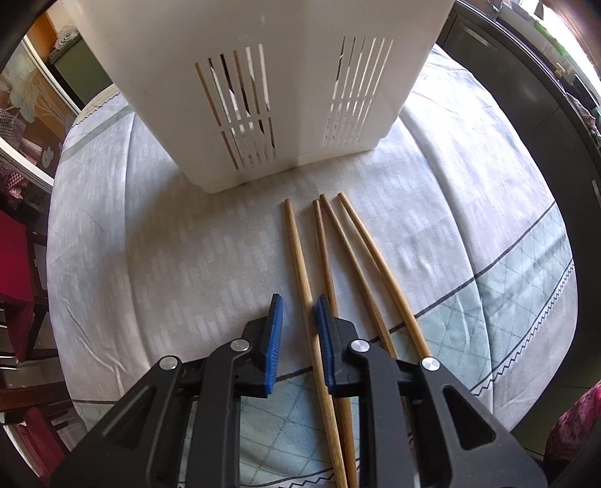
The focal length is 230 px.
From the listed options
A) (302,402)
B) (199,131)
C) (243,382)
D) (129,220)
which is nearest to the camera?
(243,382)

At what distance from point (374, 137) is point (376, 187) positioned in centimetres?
3.5

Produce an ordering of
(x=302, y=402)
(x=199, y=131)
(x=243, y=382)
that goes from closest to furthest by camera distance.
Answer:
(x=243, y=382) → (x=199, y=131) → (x=302, y=402)

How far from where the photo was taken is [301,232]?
0.465 ft

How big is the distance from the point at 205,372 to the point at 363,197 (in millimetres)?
135

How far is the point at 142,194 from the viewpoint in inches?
5.85

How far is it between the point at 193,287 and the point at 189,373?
0.244 ft

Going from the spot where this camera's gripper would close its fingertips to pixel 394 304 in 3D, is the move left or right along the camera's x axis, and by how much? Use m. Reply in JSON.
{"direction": "right", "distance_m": 0.060}

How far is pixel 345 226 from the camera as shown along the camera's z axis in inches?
5.64

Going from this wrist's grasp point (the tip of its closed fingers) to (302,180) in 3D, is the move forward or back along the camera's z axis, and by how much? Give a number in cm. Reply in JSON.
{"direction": "forward", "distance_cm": 1.9}

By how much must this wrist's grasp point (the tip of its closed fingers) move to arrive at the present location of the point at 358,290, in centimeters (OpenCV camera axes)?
(3.6, -0.8, 0.3)

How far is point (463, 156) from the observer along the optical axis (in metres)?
0.161

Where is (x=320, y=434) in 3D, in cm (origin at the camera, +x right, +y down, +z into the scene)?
(1.4, 12.1, 11.1)

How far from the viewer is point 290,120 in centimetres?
10.2

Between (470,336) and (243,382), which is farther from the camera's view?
(470,336)

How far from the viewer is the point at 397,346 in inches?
4.95

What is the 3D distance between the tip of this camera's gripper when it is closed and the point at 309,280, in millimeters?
16

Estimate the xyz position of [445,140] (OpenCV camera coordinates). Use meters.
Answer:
(0.135, -0.097, 0.164)

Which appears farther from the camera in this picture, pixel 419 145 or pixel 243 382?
pixel 419 145

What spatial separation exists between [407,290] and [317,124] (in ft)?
0.370

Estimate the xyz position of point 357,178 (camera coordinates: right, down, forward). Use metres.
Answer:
(0.040, -0.046, 0.151)

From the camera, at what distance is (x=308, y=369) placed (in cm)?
12.3

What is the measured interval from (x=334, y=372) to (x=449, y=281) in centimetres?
11.6

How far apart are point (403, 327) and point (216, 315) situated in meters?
0.117

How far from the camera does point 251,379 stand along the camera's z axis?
0.216 ft

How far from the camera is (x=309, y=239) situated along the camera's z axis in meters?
0.141

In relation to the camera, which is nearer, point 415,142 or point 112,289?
point 112,289
